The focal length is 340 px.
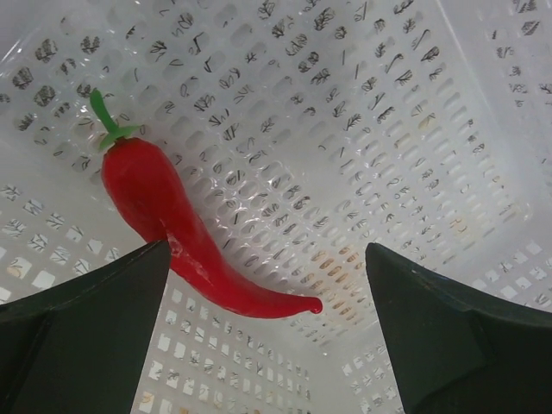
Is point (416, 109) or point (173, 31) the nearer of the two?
point (173, 31)

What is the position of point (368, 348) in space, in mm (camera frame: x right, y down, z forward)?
(76, 106, 257)

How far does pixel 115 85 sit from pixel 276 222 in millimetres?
109

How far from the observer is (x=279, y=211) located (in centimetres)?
19.7

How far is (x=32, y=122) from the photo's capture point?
150 millimetres

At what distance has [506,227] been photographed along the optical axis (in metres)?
0.229

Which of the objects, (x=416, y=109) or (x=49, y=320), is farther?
(x=416, y=109)

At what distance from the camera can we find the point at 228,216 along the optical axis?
0.193m

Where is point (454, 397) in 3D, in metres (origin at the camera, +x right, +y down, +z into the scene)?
(0.044, 0.044, 0.079)

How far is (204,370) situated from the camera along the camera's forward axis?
0.186 meters

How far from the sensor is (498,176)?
8.25 inches

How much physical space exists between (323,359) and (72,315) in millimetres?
230

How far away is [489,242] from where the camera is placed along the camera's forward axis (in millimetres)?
234

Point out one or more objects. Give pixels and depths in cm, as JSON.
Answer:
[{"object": "red chili pepper", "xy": [164, 225], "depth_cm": 15.0}]

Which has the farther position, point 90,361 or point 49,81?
point 49,81

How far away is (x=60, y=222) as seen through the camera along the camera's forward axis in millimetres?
161

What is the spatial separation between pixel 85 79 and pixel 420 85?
0.160 meters

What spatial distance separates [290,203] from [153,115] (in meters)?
0.087
